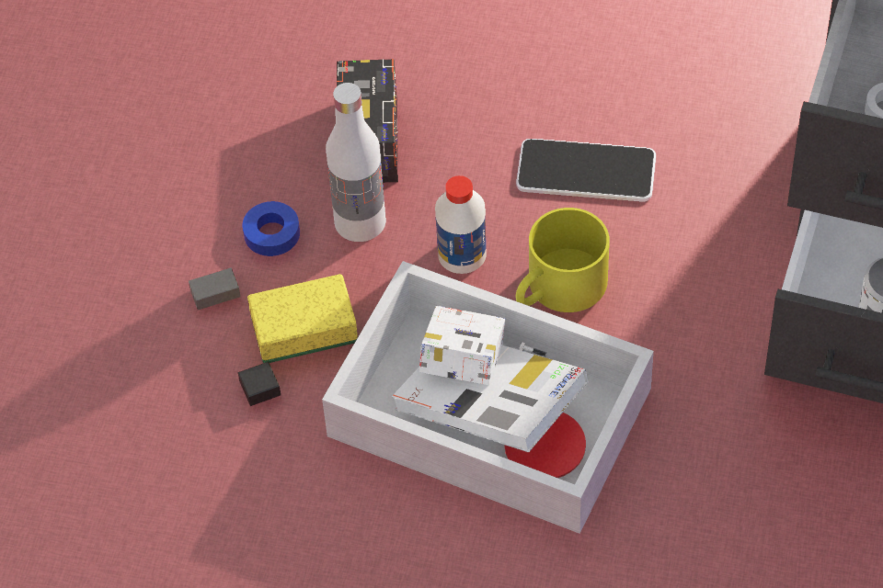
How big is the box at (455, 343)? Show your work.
Real size ≈ 8.1 cm
Opposite edges: (424, 338), (498, 352)
Apparent size = √((498 − 424)² + (352 − 338)²) = 75 px
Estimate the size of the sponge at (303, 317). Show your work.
Real size ≈ 11.0 cm
Opposite edges: (255, 329), (351, 307)
Apparent size = √((351 − 255)² + (329 − 307)²) = 98 px
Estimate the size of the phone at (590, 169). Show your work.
Real size ≈ 15.9 cm
Opposite edges: (518, 164), (653, 175)
Apparent size = √((653 − 518)² + (175 − 164)²) = 135 px
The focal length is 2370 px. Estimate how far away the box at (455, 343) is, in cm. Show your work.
Depth = focal length × real size ÷ apparent size = 2370 × 8.1 ÷ 75 = 256.0 cm
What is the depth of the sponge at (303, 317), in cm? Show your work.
Depth = focal length × real size ÷ apparent size = 2370 × 11.0 ÷ 98 = 266.0 cm
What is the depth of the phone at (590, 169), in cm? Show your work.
Depth = focal length × real size ÷ apparent size = 2370 × 15.9 ÷ 135 = 279.1 cm
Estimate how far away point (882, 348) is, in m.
2.503
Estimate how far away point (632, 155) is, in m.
2.794
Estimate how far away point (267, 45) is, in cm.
292.3
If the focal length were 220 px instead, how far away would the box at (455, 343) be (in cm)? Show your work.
Depth = focal length × real size ÷ apparent size = 220 × 8.1 ÷ 75 = 23.8 cm
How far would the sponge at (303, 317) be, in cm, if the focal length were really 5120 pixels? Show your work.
Depth = focal length × real size ÷ apparent size = 5120 × 11.0 ÷ 98 = 574.7 cm
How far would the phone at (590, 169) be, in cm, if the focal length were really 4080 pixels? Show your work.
Depth = focal length × real size ÷ apparent size = 4080 × 15.9 ÷ 135 = 480.5 cm
